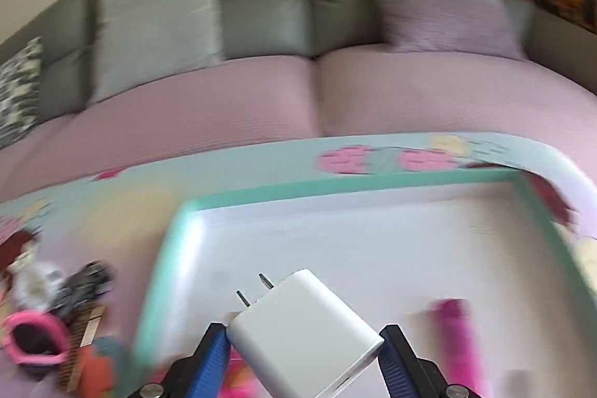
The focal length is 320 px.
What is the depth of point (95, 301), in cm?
23.3
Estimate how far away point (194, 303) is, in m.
0.223
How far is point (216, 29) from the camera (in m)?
0.689
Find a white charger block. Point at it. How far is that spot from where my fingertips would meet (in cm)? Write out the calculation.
Where the fingertips would meet: pixel (302, 334), depth ~ 12.9 cm
White charger block: pixel (301, 340), depth ~ 10.3 cm
Forward = object depth - fingertip depth = 10.3 - 12.9 = -2.6 cm
Right of the fingertips ~ -0.1 cm
Down from the fingertips ~ -0.5 cm
Distance = sqrt(forward**2 + right**2 + down**2) = sqrt((-2.6)**2 + (-0.1)**2 + (-0.5)**2) = 2.6 cm
